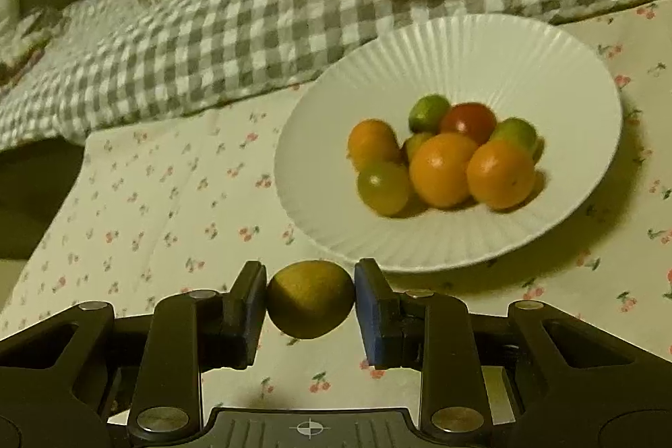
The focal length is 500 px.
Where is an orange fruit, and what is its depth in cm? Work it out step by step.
Position in the image: (436, 170)
Opposite edges: (435, 206), (447, 133)
Apparent span = sqrt((447 - 435)^2 + (206 - 133)^2) = 74 px
Physical span: about 4.0 cm
Distance = focal length * physical span / apparent span = 500 * 4.0 / 74 = 27.0 cm
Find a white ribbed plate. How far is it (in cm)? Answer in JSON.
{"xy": [530, 70], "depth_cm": 30.6}
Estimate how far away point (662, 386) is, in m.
0.055
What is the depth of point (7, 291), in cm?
103.6
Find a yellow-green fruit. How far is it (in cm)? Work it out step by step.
Position in the image: (312, 295)
Opposite edges: (310, 260), (310, 338)
Apparent span = 338 - 260 = 78 px
Physical span: about 2.0 cm
Distance = focal length * physical span / apparent span = 500 * 2.0 / 78 = 12.8 cm
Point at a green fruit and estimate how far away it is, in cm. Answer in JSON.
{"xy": [429, 113], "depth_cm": 31.3}
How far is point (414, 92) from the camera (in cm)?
35.1
